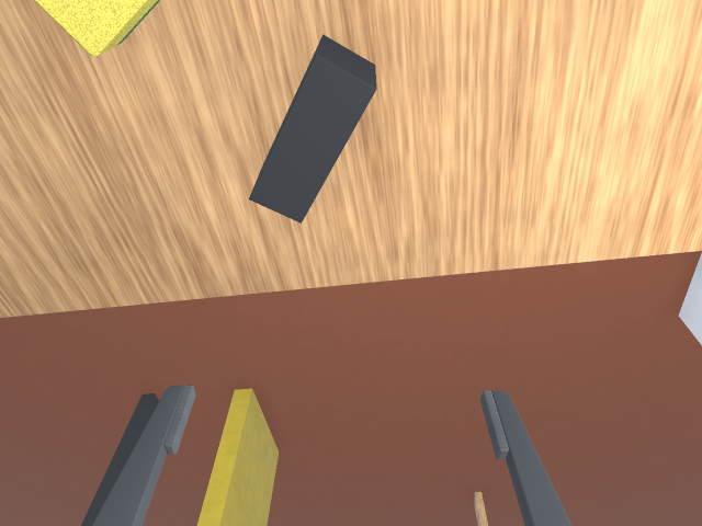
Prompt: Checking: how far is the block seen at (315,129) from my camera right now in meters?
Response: 0.27 m

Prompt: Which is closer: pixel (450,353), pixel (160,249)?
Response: pixel (160,249)

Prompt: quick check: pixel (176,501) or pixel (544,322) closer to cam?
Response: pixel (544,322)

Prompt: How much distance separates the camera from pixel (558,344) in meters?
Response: 1.53 m

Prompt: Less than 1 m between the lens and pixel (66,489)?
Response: no

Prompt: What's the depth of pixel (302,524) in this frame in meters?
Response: 2.33 m

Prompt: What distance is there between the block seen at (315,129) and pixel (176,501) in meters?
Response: 2.43 m

